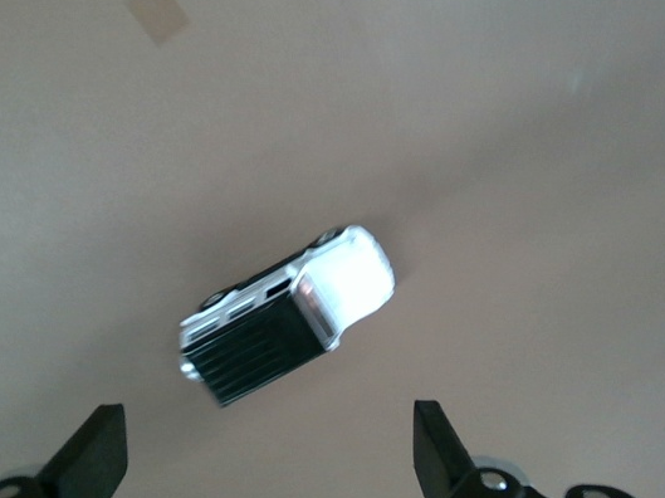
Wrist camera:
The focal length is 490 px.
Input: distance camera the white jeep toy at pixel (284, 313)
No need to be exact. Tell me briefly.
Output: I'd say 267 mm.
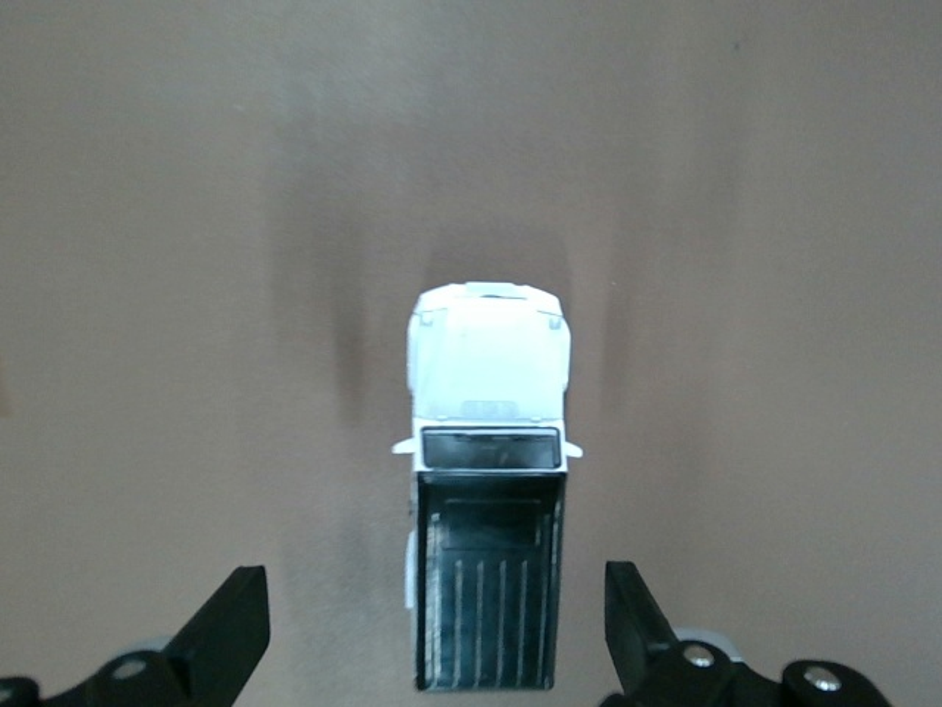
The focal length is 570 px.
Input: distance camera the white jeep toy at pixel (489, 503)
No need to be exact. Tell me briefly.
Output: I'd say 163 mm.
